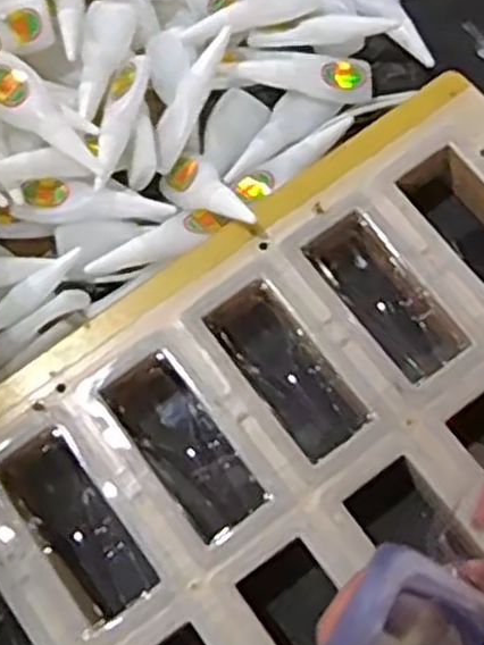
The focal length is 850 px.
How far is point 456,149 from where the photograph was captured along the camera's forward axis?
45.0 centimetres

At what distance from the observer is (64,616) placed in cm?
39.0

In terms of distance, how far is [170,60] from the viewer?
19.94 inches

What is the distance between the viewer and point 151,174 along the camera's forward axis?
0.478 m

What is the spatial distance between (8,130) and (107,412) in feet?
0.565

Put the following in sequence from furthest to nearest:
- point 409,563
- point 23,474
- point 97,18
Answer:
point 97,18
point 23,474
point 409,563

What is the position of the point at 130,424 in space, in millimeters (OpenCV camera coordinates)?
(-54, 50, 418)

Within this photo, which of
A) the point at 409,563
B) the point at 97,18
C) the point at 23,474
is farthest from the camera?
the point at 97,18

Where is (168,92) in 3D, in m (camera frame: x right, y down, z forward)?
(-0.043, -0.136, 0.510)

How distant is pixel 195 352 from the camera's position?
1.387 feet

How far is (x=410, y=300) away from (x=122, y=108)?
0.193m

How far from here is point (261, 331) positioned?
1.401ft

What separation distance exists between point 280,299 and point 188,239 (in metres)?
0.063

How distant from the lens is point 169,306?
1.417ft

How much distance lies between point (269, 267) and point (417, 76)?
167mm

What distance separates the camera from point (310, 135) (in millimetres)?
480

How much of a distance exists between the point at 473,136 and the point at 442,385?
13.7 cm

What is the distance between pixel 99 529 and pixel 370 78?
0.293 meters

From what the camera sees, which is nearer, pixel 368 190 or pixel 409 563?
pixel 409 563

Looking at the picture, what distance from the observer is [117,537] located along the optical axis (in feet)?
1.310

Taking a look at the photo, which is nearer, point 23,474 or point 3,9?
point 23,474

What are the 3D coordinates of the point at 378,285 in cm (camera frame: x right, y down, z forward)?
(7.0, -1.9, 43.2)

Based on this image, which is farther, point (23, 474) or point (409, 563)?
point (23, 474)
